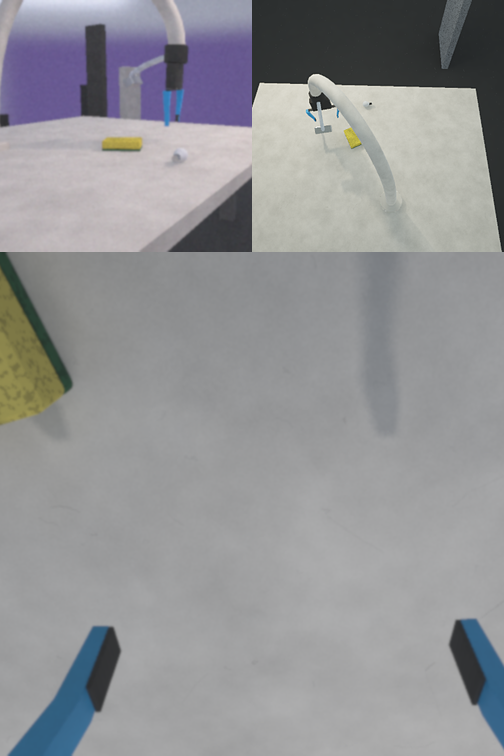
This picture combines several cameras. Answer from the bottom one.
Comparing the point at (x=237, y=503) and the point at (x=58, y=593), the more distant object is the point at (x=58, y=593).
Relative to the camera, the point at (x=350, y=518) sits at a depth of 6.7 inches.
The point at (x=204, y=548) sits 7.1 inches from the camera.
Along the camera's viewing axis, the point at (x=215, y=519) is 6.9 inches out.
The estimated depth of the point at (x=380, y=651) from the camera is 8.1 inches.
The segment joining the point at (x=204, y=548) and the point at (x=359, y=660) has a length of 3.6 inches.
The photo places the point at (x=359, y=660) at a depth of 8.2 inches.
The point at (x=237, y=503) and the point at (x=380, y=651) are 3.9 inches apart.
